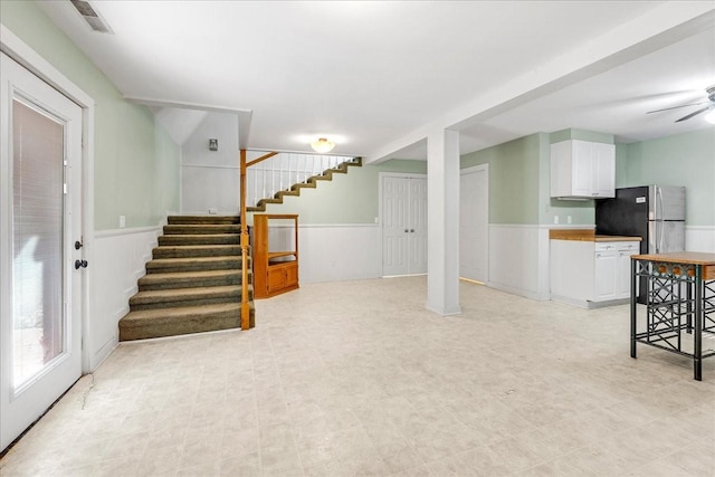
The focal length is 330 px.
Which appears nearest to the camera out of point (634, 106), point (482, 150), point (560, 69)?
point (560, 69)

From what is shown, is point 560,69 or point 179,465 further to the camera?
point 560,69

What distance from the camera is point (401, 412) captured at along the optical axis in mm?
2051

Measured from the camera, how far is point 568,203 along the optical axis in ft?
16.7

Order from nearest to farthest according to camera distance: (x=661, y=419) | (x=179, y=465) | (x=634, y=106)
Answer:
(x=179, y=465)
(x=661, y=419)
(x=634, y=106)

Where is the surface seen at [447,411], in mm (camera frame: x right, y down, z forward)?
(557, 1072, 2059)

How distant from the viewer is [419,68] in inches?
111

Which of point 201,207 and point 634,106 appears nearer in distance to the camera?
point 634,106

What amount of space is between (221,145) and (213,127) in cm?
39

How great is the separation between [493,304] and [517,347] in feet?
5.38

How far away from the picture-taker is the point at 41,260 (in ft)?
6.98

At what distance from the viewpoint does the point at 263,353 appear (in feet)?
9.91

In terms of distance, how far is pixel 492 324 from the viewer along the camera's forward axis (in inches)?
149

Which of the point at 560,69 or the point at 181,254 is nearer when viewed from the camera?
the point at 560,69

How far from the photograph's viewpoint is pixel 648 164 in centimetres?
529

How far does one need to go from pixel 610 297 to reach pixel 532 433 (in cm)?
360

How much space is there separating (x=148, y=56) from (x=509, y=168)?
198 inches

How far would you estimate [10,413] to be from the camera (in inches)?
69.4

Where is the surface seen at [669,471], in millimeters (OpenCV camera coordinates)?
(1452, 1086, 1547)

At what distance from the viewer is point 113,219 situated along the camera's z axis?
315cm

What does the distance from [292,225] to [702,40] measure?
18.3 feet

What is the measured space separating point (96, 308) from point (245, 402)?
1.63 metres

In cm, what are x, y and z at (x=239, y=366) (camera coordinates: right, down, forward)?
(-97, 106, 275)
